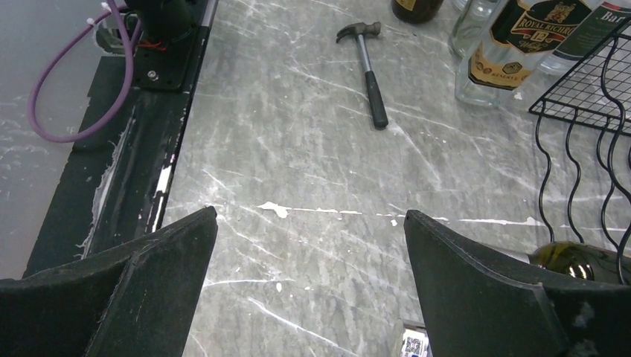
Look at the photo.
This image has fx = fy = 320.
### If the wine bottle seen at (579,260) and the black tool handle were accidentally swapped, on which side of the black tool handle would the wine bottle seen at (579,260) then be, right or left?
Left.

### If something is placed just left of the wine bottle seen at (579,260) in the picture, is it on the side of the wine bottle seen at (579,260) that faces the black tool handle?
Yes.

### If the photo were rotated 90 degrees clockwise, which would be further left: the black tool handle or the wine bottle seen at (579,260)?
The wine bottle.

